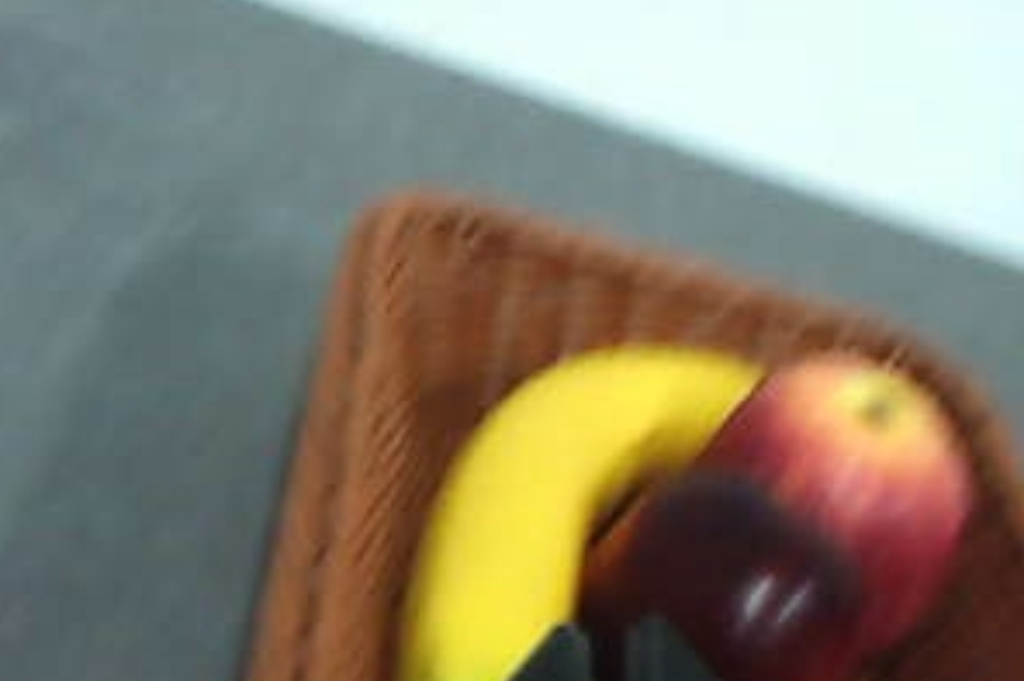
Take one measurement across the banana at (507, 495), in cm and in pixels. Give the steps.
Real span ~ 4.0 cm
Edge pixels: (457, 456), (582, 555)
Span in pixels = sqrt((582 - 457)**2 + (555 - 456)**2) = 159 px
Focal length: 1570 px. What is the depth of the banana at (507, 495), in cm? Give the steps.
Distance = focal length * real span / span in pixels = 1570 * 4.0 / 159 = 39.5 cm
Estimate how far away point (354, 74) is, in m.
0.720
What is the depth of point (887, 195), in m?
0.802
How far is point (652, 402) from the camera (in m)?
0.425
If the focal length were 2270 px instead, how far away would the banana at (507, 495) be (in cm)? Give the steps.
Distance = focal length * real span / span in pixels = 2270 * 4.0 / 159 = 57.1 cm
